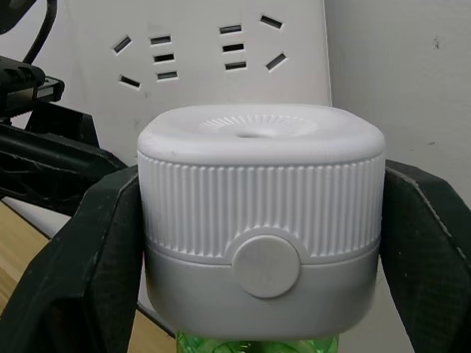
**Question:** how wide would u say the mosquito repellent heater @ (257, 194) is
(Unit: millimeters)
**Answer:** 50 millimeters.

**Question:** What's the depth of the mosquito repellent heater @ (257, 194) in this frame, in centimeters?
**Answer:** 7.3 centimeters.

